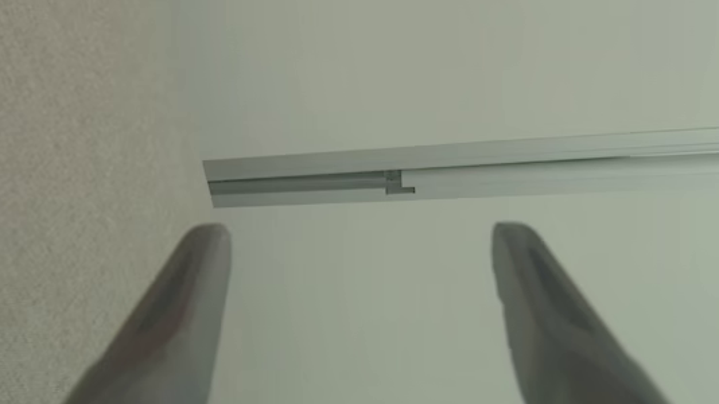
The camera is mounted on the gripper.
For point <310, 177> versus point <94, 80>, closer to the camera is point <94, 80>.
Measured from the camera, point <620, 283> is 80cm away.
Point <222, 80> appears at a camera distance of 70cm.
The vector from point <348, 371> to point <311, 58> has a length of 43cm.
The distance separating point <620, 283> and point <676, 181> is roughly 15cm.
